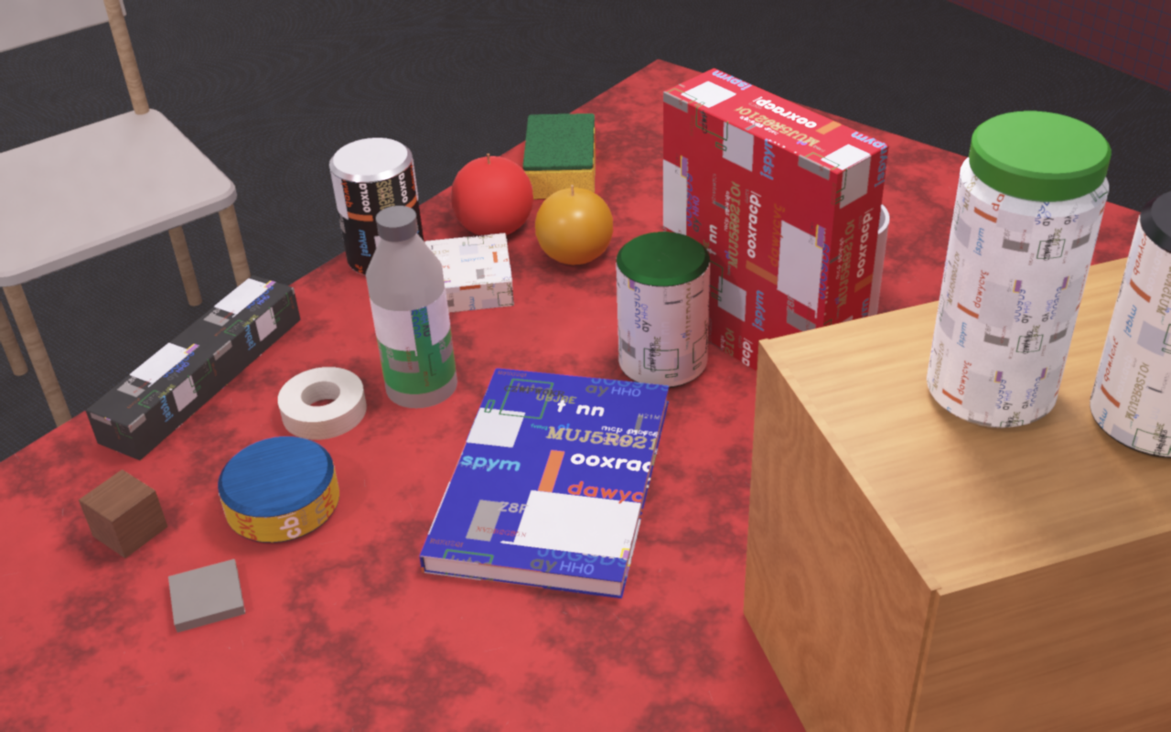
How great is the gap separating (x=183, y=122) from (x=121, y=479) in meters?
2.723

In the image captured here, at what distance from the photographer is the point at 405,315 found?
100.2cm

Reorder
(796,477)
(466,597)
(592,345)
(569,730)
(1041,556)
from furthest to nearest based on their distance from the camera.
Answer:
(592,345) → (466,597) → (569,730) → (796,477) → (1041,556)

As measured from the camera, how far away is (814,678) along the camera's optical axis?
2.528ft

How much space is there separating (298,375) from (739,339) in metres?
0.365

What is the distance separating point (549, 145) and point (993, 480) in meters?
0.762

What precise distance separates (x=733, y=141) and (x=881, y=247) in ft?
0.605

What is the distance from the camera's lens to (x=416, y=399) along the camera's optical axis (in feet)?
3.463

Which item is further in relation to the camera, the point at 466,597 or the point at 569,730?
the point at 466,597

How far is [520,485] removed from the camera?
96.2 centimetres

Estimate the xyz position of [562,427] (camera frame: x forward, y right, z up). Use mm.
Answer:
(1010, -18, -48)

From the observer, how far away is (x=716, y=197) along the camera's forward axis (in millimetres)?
1019

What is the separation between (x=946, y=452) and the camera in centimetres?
66.0

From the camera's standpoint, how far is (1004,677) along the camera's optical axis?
0.647 meters

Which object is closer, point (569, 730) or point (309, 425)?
point (569, 730)

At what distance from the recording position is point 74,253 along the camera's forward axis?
2.164 m

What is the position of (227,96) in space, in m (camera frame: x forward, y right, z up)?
(3.577, -0.984, 0.740)
